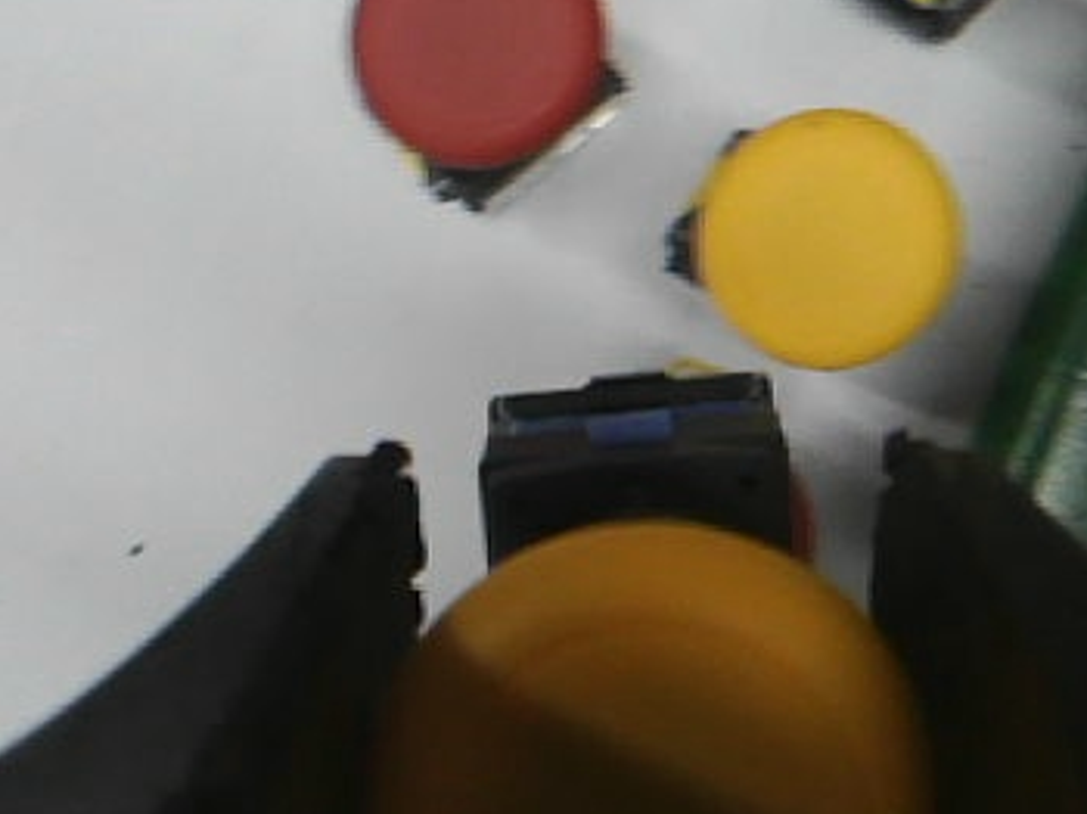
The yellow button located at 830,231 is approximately 3.8 centimeters in width.
